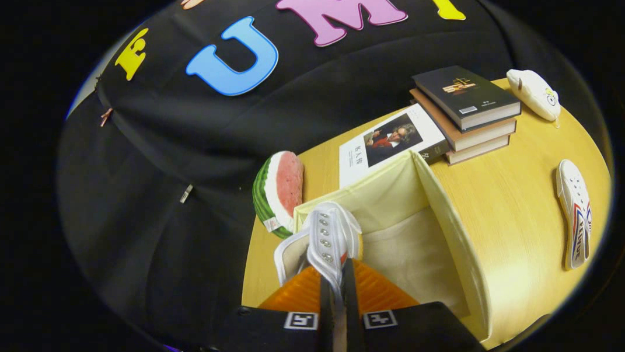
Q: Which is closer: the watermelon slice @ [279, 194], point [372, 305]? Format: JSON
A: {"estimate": "point [372, 305]"}
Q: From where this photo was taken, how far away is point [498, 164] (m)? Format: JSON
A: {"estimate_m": 0.252}
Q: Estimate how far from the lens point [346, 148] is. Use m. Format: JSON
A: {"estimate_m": 0.519}
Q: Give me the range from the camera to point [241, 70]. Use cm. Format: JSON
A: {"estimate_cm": 55.6}
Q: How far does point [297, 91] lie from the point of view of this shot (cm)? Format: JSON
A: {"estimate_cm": 63.3}
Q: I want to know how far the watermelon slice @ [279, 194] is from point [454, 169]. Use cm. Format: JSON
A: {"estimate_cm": 41.6}
